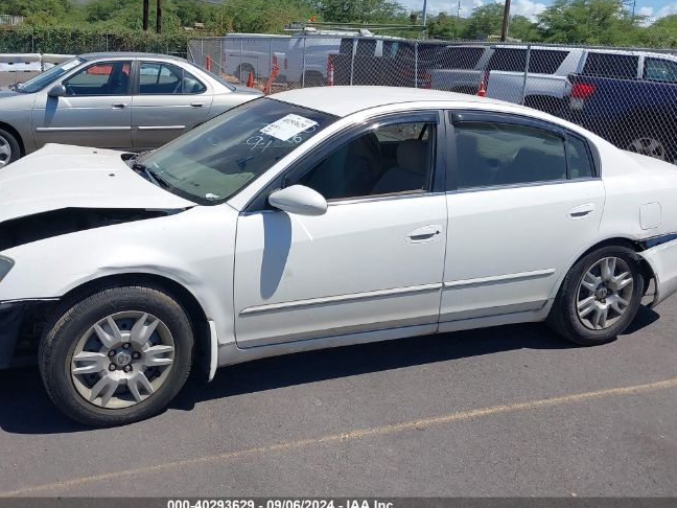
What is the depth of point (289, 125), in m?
4.199
